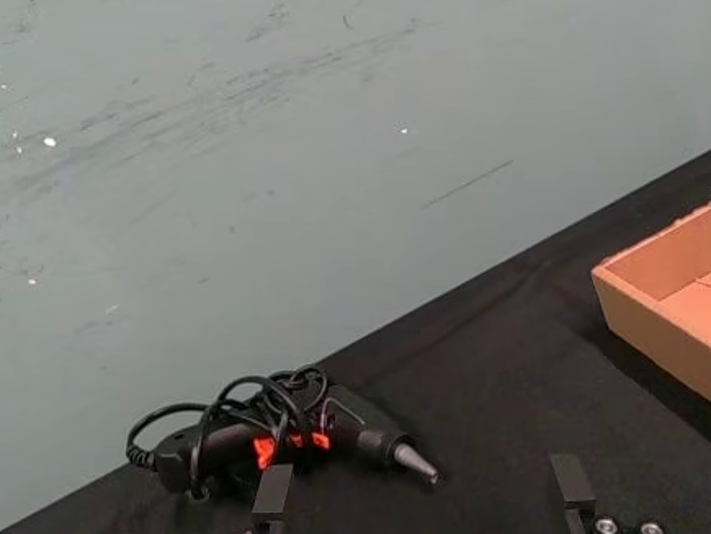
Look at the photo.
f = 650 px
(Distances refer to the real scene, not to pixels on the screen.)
spatial distance the spot at (x=319, y=252) to the spot at (x=628, y=46): 16.4 inches
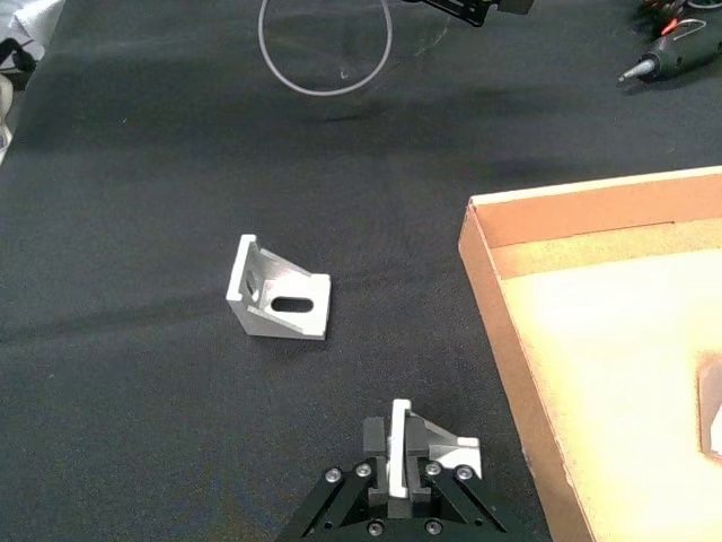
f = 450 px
spatial distance the spot at (x=187, y=103) to the spot at (x=373, y=498): 11.8 inches
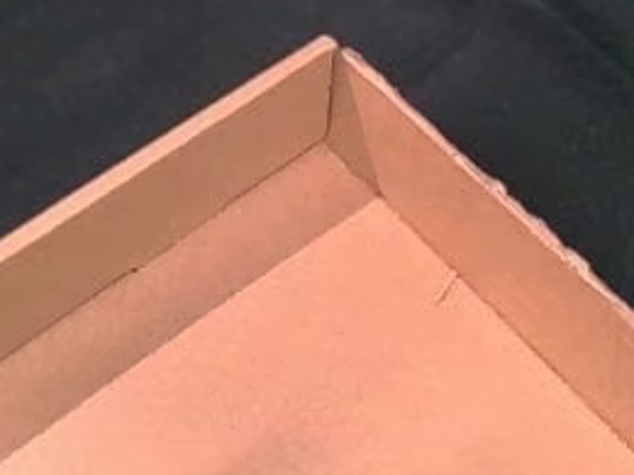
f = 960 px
spatial distance the spot at (x=315, y=334) to the spot at (x=125, y=410): 2.0 inches
